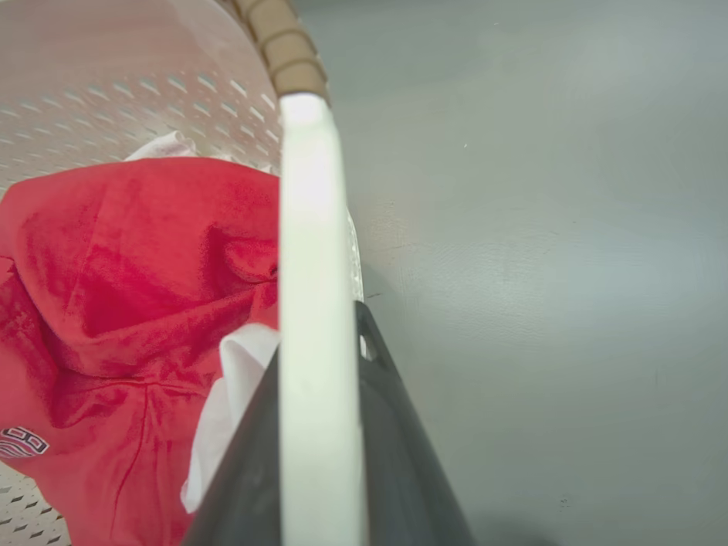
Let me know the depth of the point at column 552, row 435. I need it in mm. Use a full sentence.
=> The point at column 552, row 435 is at a depth of 265 mm.
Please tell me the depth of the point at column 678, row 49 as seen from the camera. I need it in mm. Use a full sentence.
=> Seen from the camera, the point at column 678, row 49 lies at a depth of 317 mm.
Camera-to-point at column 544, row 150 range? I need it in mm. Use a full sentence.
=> From the viewpoint of this photo, the point at column 544, row 150 is 281 mm away.
